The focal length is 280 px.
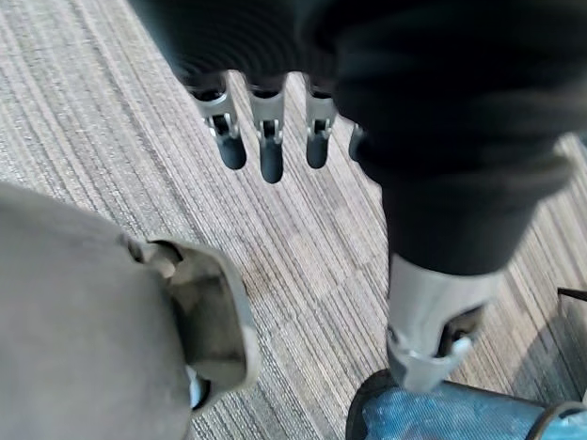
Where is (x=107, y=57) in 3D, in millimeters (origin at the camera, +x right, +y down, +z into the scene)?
(-229, -200, 362)

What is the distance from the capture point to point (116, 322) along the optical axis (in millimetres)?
97

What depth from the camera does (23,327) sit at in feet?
0.257

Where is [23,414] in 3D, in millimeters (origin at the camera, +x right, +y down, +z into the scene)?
(-67, 49, 70)

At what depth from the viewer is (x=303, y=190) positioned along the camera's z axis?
45.5cm

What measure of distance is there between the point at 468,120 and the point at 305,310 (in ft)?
1.284

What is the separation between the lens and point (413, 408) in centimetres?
35.3

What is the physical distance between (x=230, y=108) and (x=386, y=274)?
0.435 meters

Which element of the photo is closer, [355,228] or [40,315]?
[40,315]

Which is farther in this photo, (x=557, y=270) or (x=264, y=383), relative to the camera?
(x=557, y=270)

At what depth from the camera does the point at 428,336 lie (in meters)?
0.067

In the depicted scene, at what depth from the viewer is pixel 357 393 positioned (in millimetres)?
421

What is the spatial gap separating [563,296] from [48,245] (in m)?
1.110

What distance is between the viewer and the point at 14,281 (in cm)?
8.1

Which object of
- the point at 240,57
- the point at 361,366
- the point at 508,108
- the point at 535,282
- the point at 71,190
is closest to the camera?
the point at 508,108

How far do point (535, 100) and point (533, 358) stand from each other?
0.888 metres

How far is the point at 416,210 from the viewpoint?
55 millimetres

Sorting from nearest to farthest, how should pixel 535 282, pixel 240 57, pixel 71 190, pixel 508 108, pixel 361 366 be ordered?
pixel 508 108
pixel 240 57
pixel 71 190
pixel 361 366
pixel 535 282

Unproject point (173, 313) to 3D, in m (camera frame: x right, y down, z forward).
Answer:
(-0.047, 0.037, 0.113)

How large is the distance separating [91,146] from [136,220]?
96 millimetres

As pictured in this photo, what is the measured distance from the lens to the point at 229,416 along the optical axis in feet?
1.100

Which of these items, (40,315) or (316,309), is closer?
(40,315)

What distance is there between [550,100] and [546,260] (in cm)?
100.3
